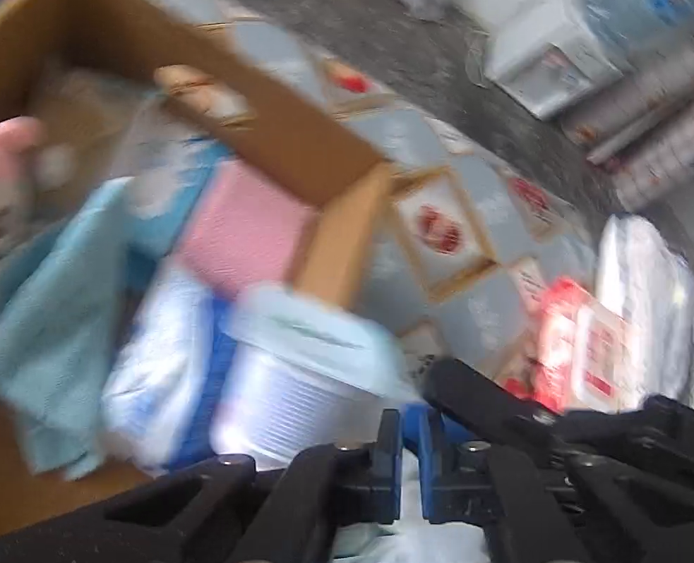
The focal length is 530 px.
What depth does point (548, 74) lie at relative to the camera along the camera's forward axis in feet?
5.010

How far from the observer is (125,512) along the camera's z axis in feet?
0.244

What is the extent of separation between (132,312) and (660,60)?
175.7cm

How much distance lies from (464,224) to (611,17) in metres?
1.219

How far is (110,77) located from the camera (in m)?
0.350

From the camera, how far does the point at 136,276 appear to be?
33.3cm

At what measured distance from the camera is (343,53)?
126.8 cm

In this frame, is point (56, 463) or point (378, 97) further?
point (378, 97)

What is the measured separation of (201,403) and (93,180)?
0.549 feet

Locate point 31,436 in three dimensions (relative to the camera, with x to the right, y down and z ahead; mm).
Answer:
(-192, 89, 265)

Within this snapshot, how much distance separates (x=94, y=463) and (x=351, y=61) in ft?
3.972

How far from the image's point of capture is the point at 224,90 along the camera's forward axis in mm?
350

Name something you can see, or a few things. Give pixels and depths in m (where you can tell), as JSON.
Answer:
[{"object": "folded white towel", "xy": [647, 281], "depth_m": 0.603}, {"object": "bench", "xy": [442, 233], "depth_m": 0.543}, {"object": "pink cloth", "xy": [243, 233], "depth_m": 0.379}, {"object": "soft blue-and-white pack", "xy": [306, 373]}, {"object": "water cooler", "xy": [555, 56]}, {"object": "blue cloth", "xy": [52, 325], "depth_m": 0.281}]

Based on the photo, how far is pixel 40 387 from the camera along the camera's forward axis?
272mm

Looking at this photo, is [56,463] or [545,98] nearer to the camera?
[56,463]

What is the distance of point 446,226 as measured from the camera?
1.803 ft

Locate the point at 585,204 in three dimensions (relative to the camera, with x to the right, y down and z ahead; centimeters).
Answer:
(82.9, -27.8, 169.9)

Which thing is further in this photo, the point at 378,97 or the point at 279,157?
the point at 378,97
